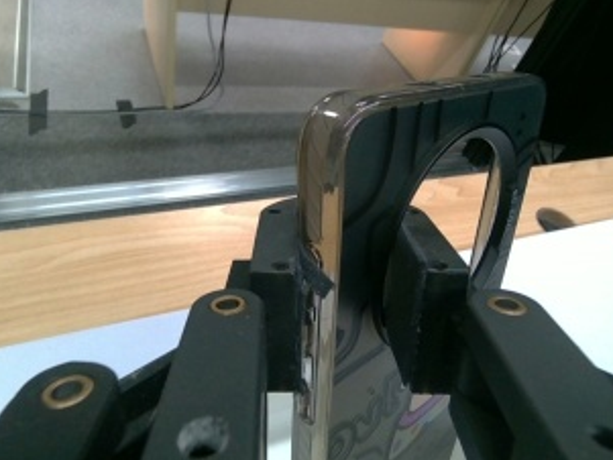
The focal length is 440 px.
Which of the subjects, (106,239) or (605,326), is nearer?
(106,239)

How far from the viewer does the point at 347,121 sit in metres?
0.072

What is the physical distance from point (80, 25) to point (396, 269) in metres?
2.007

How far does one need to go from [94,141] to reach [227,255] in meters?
1.153

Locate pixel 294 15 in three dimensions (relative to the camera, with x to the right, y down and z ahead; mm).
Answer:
(-40, -676, 1383)

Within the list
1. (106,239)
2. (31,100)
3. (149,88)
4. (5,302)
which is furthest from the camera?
(149,88)

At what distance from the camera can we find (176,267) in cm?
31.8

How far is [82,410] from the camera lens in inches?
2.08

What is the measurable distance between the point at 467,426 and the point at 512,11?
6.469 feet

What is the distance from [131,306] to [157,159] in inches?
43.32

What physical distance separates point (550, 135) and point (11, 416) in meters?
1.693

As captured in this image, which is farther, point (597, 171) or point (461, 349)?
point (597, 171)

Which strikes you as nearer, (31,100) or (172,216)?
(172,216)

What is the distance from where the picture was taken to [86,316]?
276mm

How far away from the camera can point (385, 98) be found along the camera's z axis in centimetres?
7.6

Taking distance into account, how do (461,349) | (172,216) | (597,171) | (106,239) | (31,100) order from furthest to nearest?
(31,100) > (597,171) > (172,216) > (106,239) > (461,349)

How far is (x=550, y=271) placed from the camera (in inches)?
15.21

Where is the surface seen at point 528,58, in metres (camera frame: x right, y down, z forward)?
(0.709, -0.552, 1.431)

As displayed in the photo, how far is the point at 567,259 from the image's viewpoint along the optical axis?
40.2cm

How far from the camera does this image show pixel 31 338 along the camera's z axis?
0.260m

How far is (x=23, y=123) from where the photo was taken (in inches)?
50.16

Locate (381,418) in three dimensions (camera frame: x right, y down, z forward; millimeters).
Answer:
(17, 42, 98)

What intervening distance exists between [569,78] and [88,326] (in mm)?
1529
